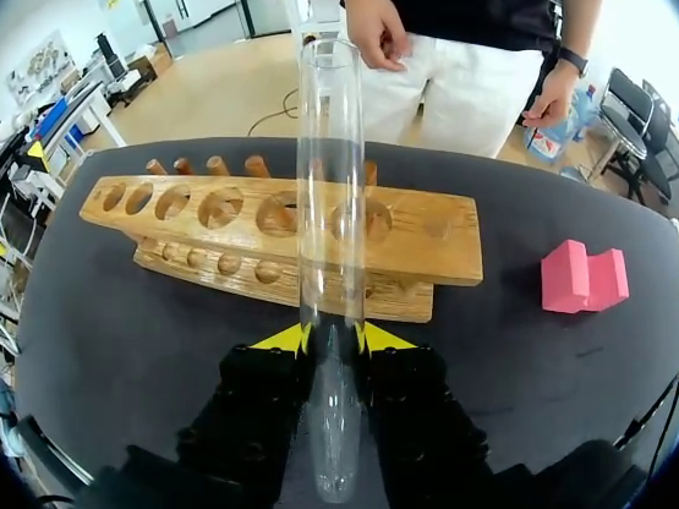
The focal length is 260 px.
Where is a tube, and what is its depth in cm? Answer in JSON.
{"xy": [330, 144], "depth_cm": 8.5}
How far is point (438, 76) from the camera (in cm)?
33.1
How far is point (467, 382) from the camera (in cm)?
12.9
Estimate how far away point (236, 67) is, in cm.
201.9
